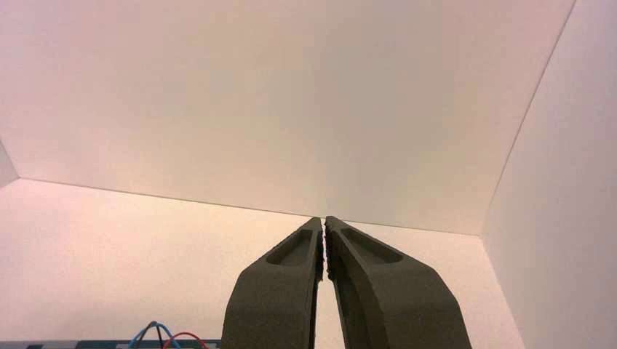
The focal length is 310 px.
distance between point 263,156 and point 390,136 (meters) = 0.257
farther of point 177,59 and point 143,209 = point 143,209
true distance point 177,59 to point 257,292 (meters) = 0.598
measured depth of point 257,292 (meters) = 0.074
